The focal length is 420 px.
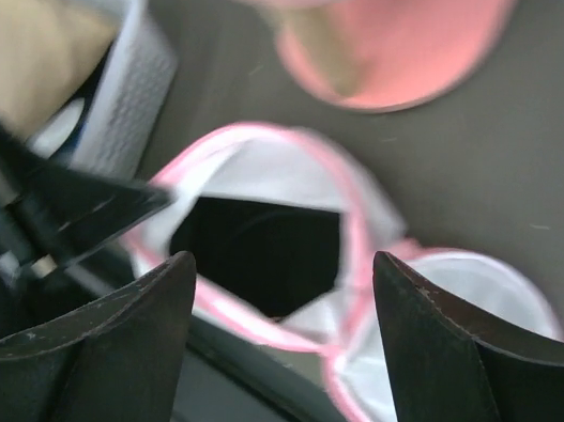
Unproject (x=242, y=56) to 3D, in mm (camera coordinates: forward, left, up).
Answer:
(399, 38, 149)

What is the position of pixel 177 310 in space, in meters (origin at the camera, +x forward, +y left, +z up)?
(0.125, 0.031, -0.029)

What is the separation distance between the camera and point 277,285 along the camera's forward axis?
0.965 feet

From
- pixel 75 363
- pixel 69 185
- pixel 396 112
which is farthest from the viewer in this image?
pixel 396 112

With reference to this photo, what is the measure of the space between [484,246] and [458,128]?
0.304ft

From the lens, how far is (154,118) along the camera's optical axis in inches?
16.31

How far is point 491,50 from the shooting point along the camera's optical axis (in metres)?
0.315

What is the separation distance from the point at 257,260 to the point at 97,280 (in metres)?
0.232

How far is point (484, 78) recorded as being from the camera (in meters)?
0.316

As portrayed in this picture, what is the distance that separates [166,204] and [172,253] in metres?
0.036

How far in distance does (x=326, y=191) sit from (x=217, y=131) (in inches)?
3.52

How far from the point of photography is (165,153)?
1.395ft

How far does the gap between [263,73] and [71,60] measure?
0.170 metres

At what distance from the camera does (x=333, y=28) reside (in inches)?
9.27

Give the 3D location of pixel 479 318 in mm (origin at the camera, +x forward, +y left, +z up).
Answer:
(88, -42, -23)

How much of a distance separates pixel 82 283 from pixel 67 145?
0.151m

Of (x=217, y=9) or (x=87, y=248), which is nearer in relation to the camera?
(x=87, y=248)

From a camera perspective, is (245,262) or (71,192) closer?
(71,192)

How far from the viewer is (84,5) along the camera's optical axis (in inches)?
15.07

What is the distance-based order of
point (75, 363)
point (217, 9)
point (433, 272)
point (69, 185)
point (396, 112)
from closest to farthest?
point (75, 363) → point (69, 185) → point (433, 272) → point (396, 112) → point (217, 9)

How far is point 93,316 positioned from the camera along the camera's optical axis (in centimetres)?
8.9

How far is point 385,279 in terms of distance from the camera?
0.428ft

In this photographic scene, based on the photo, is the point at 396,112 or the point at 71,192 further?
the point at 396,112
